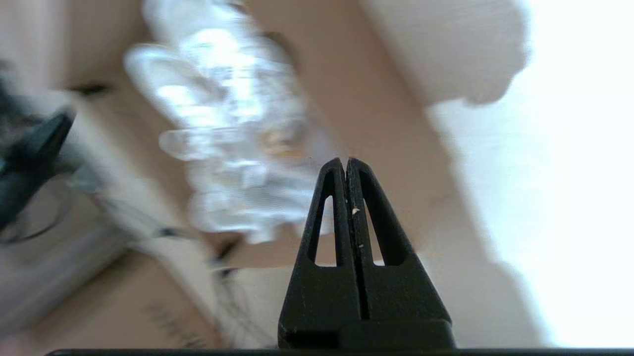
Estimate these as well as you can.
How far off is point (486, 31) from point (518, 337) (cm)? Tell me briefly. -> My estimate is 37.0 cm.
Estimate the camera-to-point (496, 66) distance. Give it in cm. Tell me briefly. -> It's 22.7 cm away.
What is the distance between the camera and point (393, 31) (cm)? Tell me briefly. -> Looks like 24.0 cm.
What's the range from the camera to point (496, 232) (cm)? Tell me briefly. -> It's 31.4 cm away.
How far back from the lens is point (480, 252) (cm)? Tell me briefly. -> The camera is 33.9 cm from point (480, 252).
